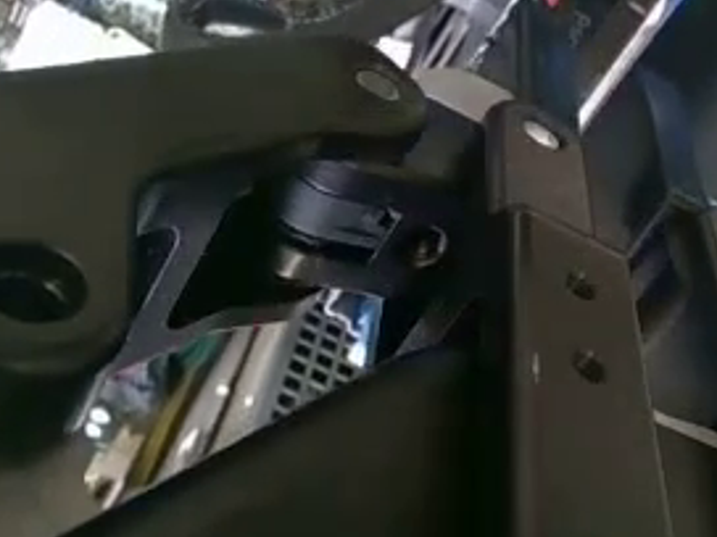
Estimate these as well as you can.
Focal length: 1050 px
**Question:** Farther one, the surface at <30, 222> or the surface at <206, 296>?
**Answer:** the surface at <206, 296>

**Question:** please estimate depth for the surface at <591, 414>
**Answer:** 8 cm

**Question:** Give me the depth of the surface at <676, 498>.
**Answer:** 9 cm

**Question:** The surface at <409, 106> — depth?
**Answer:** 12 cm

